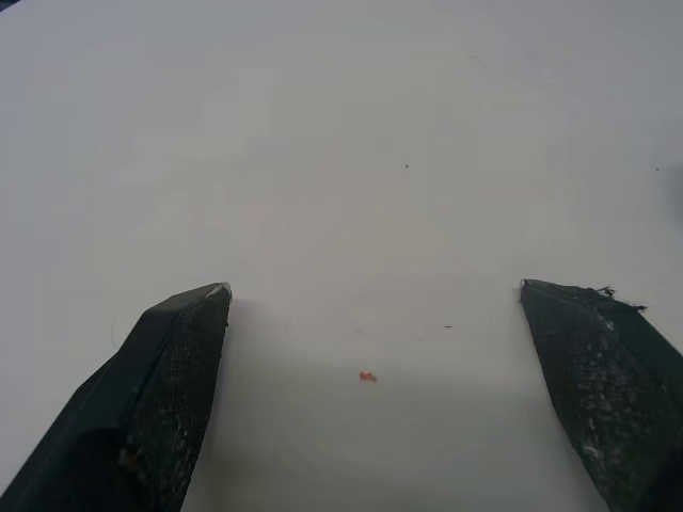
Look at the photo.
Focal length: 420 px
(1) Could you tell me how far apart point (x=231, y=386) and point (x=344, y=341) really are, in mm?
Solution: 28 millimetres
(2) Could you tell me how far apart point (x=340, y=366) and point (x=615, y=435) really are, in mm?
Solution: 54 millimetres
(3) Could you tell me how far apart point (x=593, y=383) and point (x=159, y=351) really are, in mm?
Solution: 73 millimetres
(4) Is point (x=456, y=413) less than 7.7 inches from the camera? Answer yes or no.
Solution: Yes
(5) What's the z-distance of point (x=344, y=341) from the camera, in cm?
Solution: 10.1 centimetres
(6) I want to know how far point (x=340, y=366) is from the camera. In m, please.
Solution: 0.098 metres
